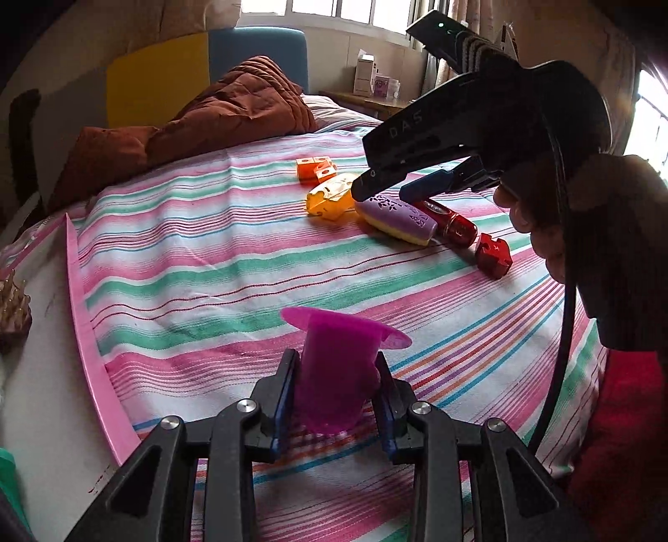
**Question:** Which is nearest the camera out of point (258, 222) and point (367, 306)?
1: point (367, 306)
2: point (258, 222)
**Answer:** 1

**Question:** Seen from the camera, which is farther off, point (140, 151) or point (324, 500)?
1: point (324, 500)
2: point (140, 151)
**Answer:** 2

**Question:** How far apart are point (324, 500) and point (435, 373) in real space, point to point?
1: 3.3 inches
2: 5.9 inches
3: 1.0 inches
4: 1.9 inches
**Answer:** 1

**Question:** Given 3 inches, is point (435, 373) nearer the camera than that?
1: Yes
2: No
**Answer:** 2

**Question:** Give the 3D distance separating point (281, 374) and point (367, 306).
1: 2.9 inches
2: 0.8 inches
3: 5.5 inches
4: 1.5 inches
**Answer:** 1

